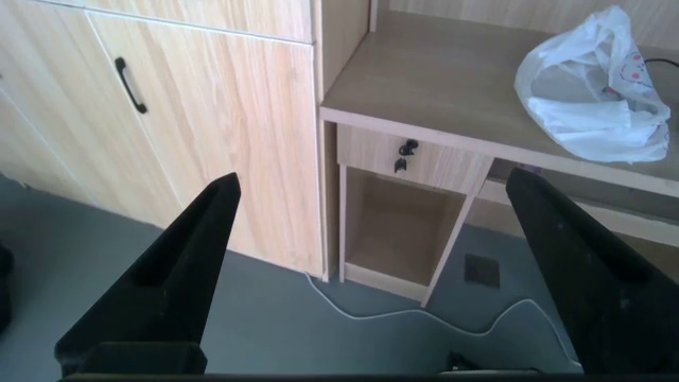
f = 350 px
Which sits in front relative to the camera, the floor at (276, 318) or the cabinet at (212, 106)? The cabinet
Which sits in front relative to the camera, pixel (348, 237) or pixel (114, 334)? Pixel (114, 334)
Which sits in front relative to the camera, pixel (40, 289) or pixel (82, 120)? Pixel (82, 120)
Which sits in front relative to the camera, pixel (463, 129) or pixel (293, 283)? Pixel (463, 129)
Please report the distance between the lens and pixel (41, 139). ~0.975 m
